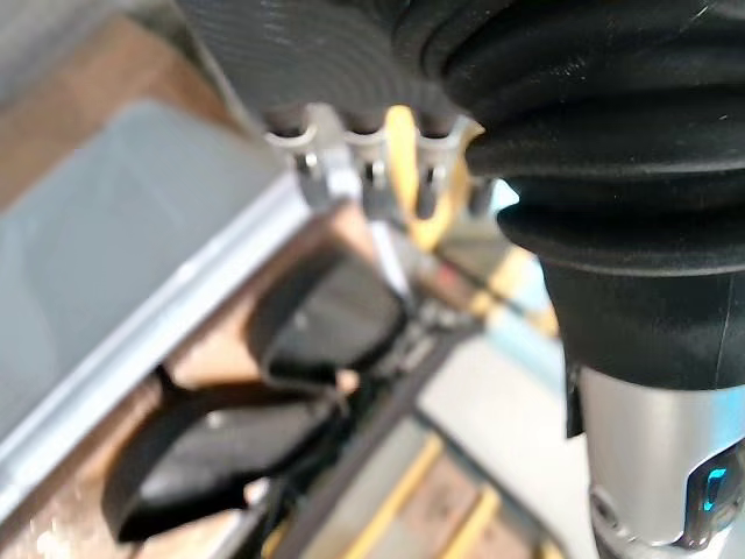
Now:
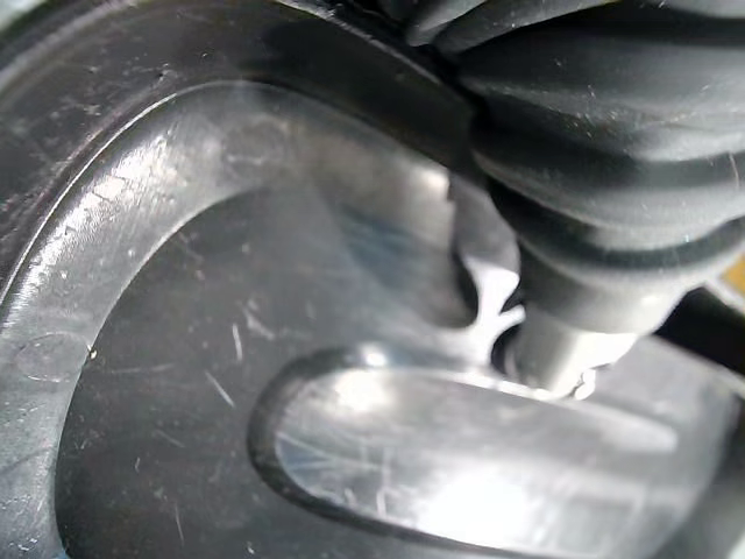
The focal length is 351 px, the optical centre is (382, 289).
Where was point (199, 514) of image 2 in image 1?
out of view
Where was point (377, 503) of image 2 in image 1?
out of view
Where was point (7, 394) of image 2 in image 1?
out of view
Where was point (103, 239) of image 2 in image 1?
out of view
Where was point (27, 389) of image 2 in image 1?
out of view
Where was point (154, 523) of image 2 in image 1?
out of view
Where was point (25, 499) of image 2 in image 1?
out of view
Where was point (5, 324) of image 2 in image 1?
out of view
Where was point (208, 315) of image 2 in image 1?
out of view
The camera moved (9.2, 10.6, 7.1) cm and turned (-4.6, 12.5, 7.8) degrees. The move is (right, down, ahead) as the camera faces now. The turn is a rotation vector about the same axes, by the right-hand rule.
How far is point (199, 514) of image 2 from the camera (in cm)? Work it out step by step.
Same point in image 1: out of view, so can't triangulate
Depth ≈ 10.3 cm
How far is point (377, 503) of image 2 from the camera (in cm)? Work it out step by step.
Same point in image 1: out of view, so can't triangulate
Depth ≈ 12.4 cm
